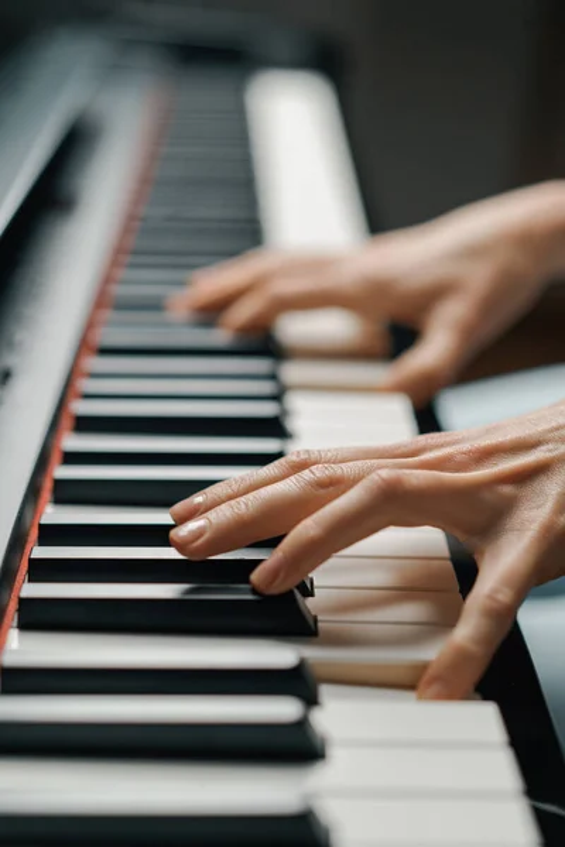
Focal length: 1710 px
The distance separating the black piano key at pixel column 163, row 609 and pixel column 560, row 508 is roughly 133 mm.
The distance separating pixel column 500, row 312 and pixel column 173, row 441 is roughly 208 mm.
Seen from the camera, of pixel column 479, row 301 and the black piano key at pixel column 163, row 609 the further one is pixel column 479, row 301.
